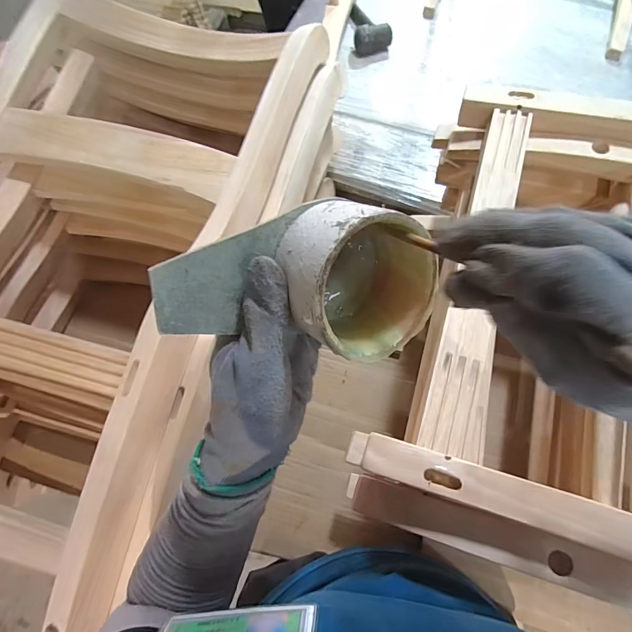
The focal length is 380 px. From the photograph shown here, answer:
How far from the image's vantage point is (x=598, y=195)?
1.535 feet

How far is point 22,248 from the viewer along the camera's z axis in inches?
23.64

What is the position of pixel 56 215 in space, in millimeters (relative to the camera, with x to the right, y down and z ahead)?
(-417, -161, 649)

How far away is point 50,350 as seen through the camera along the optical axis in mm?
428

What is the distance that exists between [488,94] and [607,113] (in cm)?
13.2

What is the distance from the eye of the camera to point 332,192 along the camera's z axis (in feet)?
2.52

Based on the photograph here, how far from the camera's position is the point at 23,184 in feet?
1.86

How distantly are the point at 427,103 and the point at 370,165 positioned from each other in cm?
22.1

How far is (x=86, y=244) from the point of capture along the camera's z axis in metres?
0.69

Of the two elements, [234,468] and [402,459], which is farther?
[402,459]

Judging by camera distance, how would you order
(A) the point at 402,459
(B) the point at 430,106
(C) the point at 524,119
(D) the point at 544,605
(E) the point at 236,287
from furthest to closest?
1. (B) the point at 430,106
2. (D) the point at 544,605
3. (C) the point at 524,119
4. (A) the point at 402,459
5. (E) the point at 236,287

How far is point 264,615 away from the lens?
23.9cm

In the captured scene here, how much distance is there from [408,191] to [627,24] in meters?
0.68

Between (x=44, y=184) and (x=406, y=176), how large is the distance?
590 mm

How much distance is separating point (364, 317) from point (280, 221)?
0.267 ft

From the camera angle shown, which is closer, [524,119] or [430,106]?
[524,119]

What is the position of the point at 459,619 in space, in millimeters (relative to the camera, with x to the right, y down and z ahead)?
(92, 193, 232)

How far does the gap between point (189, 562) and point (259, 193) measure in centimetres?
40.0

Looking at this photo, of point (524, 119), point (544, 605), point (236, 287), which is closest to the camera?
point (236, 287)

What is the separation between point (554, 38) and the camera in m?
0.90

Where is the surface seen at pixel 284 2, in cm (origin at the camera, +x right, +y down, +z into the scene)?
(-8.8, -91.5, 115.8)

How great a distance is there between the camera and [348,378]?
2.153 feet

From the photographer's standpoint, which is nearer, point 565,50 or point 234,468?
point 234,468
